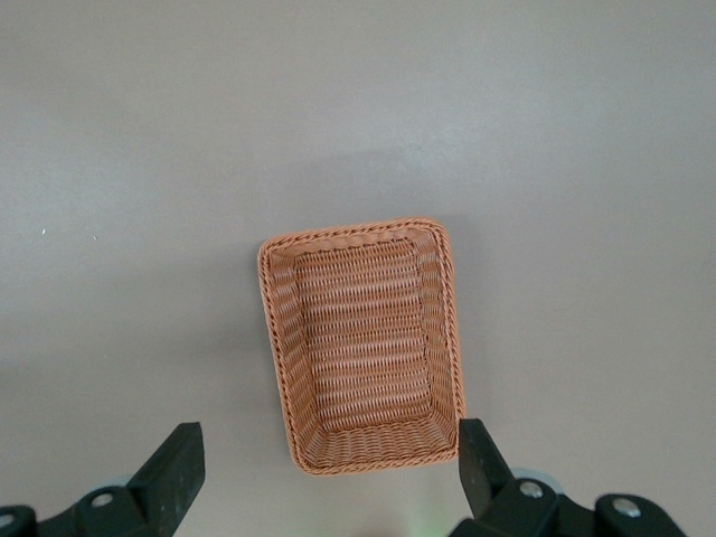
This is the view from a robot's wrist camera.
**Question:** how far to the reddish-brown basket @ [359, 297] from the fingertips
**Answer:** About 45 cm straight-line.

